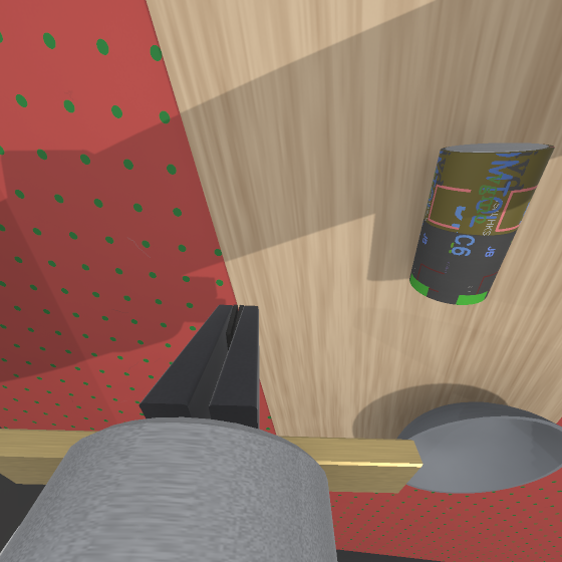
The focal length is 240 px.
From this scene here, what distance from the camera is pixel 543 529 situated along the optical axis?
13.47 inches

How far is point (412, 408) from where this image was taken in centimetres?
20.7

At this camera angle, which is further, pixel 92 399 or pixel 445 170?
pixel 92 399

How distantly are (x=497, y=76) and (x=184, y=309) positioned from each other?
19.0 centimetres

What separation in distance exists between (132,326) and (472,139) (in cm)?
22.2

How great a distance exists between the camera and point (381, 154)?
0.354 feet

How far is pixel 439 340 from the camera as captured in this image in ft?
0.54

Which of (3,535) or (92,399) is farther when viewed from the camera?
(3,535)

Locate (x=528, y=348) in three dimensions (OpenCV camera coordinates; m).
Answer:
(0.165, 0.045, 0.163)

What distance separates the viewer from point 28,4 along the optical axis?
9.1 cm

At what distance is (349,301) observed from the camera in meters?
0.15

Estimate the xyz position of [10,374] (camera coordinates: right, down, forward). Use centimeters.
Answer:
(-24.3, 8.4, 22.0)

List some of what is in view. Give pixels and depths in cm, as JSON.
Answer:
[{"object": "battery", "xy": [474, 217], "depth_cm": 9.0}, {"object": "bowl", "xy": [482, 448], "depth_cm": 22.1}]

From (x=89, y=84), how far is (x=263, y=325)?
146 mm

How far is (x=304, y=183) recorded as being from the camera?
0.12 m

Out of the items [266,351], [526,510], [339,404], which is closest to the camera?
[266,351]

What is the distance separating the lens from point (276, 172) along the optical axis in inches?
4.51

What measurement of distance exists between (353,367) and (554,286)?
0.413 ft
